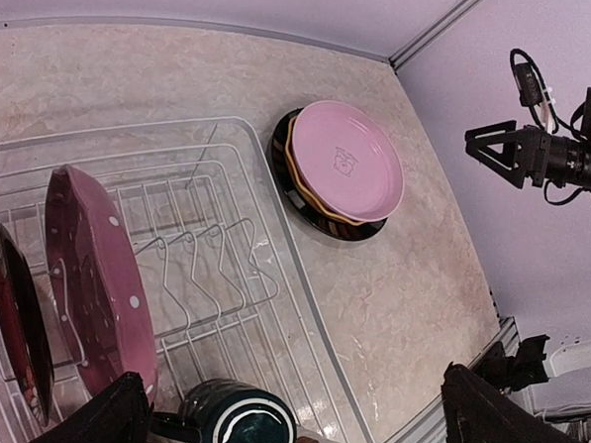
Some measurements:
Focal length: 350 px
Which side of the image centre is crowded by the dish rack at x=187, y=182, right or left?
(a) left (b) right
a
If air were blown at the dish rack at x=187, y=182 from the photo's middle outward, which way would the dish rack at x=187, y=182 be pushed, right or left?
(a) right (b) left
b
